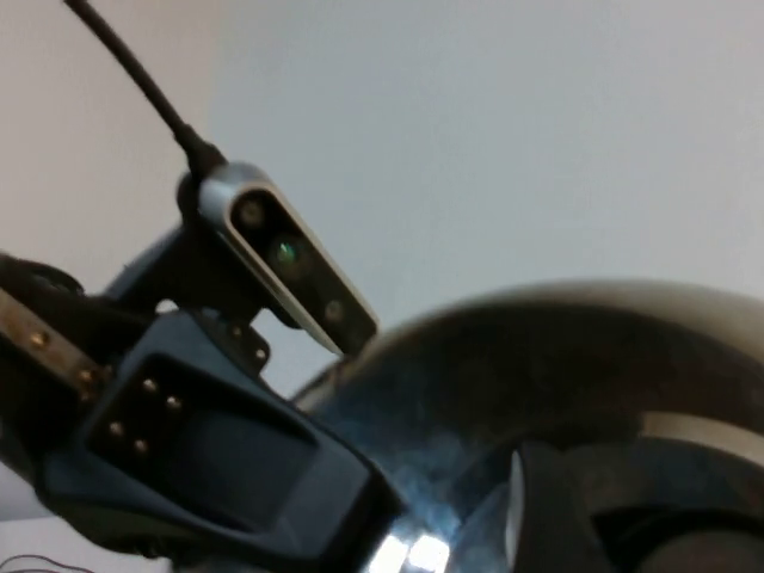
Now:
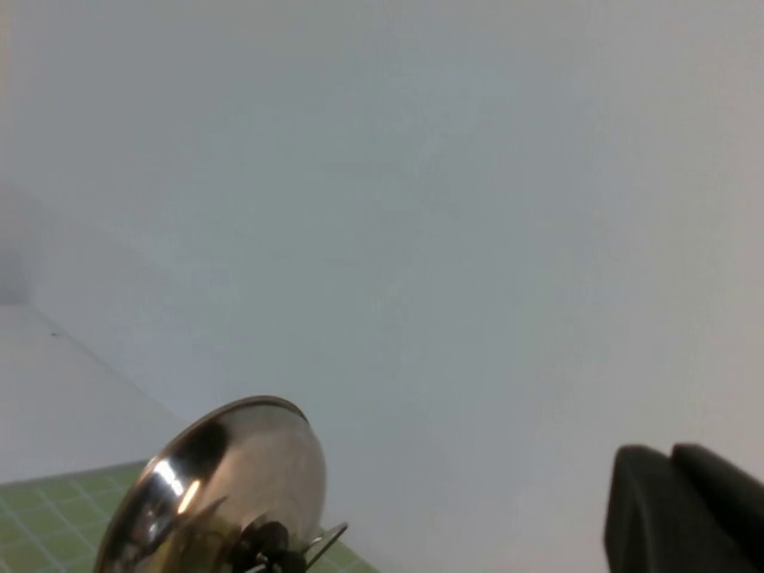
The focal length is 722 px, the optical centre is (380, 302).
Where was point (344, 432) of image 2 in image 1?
out of view
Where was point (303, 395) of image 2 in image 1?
out of view
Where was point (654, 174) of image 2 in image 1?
out of view
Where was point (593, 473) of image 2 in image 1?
out of view
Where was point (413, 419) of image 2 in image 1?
out of view
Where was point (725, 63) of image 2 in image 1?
out of view
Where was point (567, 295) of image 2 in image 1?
out of view
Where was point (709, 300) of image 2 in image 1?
out of view
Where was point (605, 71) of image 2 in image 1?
out of view
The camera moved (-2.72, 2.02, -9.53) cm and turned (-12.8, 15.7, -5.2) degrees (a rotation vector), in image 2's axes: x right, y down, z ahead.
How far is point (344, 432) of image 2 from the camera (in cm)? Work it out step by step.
In image 1: out of view, so can't triangulate
Depth ≈ 77.1 cm
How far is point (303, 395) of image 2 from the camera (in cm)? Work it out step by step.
In image 1: out of view, so can't triangulate
Depth ≈ 80.2 cm
